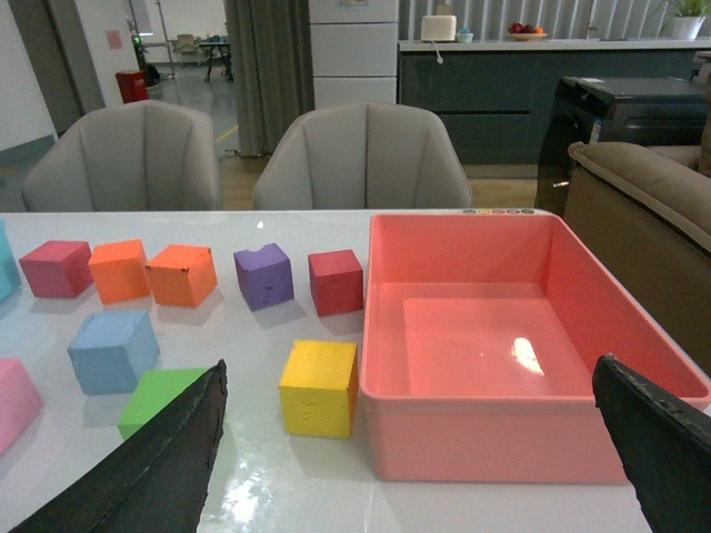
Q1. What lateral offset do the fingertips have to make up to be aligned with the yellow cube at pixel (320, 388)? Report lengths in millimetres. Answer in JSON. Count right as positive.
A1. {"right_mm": -39}

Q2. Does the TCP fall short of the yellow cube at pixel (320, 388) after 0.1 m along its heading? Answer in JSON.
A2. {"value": true}

